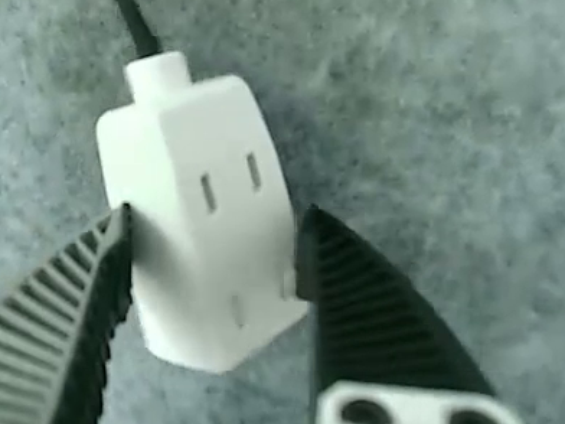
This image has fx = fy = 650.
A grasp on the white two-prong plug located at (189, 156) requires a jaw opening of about 2.9 centimetres.
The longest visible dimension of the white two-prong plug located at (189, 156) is 5.6 centimetres.
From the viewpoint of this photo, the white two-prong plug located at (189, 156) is 11.1 centimetres away.
